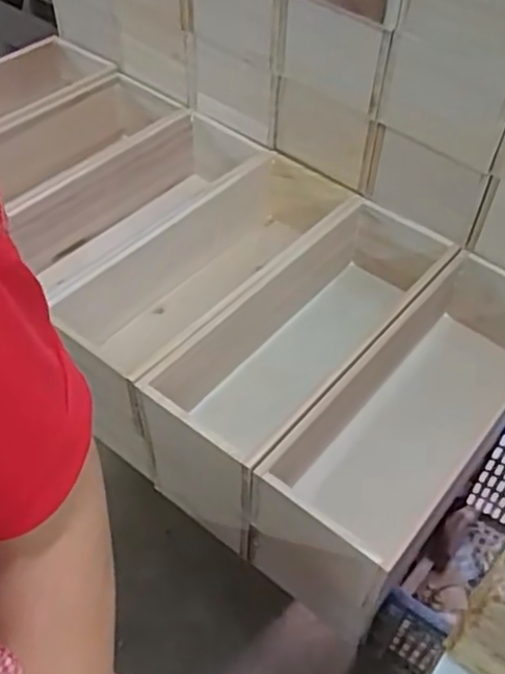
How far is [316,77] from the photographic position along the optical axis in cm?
68.5

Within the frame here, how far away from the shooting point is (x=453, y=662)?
0.37 m

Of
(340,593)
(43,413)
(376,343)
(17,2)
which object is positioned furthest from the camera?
(17,2)

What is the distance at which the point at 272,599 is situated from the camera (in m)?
1.07

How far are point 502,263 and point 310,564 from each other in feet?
1.15

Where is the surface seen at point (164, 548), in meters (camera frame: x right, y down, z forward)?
(-0.141, 0.340, 1.075)

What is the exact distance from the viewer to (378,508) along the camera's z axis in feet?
2.07

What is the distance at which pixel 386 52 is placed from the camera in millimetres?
626

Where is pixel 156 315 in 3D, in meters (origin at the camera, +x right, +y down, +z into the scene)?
(-0.104, -0.023, 0.737)

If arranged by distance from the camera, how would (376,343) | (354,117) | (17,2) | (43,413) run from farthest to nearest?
(17,2) → (354,117) → (376,343) → (43,413)

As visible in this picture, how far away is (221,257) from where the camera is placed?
0.79m

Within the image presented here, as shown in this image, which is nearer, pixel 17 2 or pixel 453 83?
pixel 453 83

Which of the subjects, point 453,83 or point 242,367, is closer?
point 453,83

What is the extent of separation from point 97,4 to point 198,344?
0.51 metres

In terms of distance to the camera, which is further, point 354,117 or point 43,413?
point 354,117

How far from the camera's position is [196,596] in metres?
1.04

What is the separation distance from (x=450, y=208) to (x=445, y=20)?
0.579 ft

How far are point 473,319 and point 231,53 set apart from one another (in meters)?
0.39

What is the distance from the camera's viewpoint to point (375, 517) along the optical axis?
62.9 cm

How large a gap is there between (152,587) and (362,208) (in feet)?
2.16

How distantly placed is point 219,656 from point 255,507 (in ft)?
1.80

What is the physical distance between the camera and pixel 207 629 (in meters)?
1.01

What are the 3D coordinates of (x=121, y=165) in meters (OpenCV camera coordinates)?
(-0.149, -0.194, 0.780)
